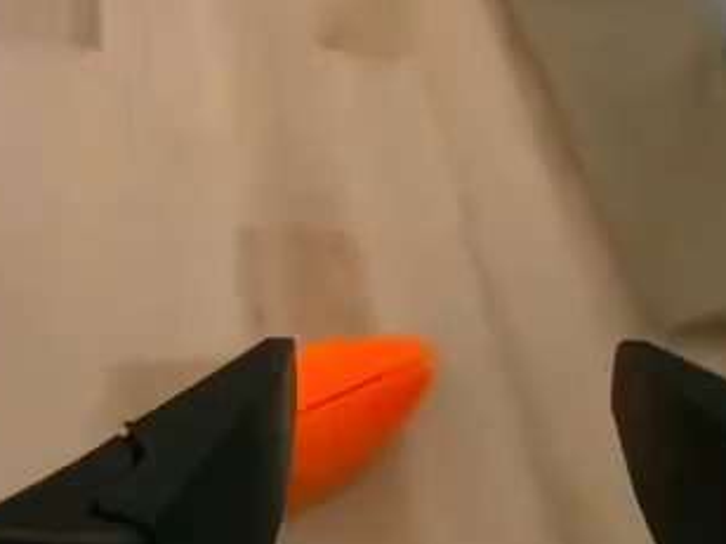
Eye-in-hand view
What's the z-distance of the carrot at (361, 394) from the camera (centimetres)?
It's roughly 24.7 centimetres from the lens.

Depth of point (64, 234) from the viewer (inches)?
11.1 inches.

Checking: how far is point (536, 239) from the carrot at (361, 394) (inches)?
Looks like 6.2 inches.

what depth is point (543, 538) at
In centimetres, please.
About 27.6 centimetres.

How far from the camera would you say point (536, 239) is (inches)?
14.5 inches, roughly.

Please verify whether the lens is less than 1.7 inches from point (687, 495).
No

